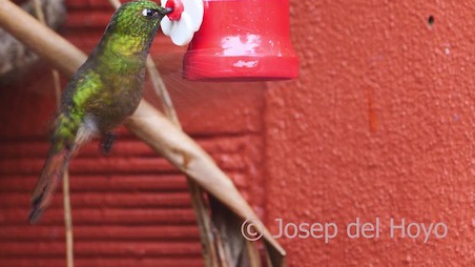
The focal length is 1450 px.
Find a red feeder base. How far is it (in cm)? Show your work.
Pixel: (242, 40)
Edges: (185, 54), (289, 31)
Apparent size = √((289 − 185)² + (54 − 31)²) = 107 px
True size ≈ 3.9 cm
Depth = focal length × true size / apparent size = 1450 × 3.9 / 107 = 52.9 cm
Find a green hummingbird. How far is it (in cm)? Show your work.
Pixel: (101, 93)
Edges: (29, 219), (153, 2)
Apparent size = √((153 − 29)² + (219 − 2)²) = 250 px
True size ≈ 10.0 cm
Depth = focal length × true size / apparent size = 1450 × 10.0 / 250 = 58.0 cm
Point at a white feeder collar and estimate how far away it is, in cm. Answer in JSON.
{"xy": [182, 7], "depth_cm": 52.9}
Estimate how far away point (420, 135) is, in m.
0.650
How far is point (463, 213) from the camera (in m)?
0.639
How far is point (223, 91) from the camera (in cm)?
59.6
